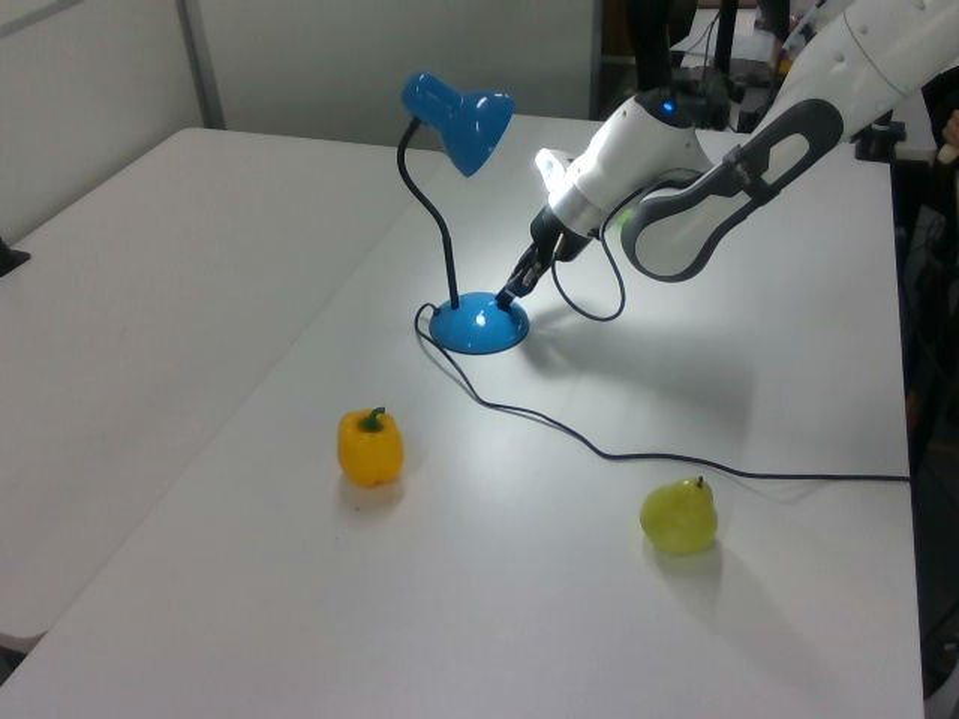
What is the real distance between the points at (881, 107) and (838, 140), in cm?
5.2
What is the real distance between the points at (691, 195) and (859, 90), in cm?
18.6
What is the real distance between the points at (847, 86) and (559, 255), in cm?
38.8
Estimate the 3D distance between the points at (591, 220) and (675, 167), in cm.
11.6
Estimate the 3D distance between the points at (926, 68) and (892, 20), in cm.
5.8
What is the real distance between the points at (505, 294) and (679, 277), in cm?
29.3
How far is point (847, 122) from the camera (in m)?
0.903
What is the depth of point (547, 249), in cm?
114.3
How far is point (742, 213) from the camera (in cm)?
95.3
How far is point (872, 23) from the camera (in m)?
0.869
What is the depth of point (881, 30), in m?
0.864
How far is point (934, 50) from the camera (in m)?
0.857
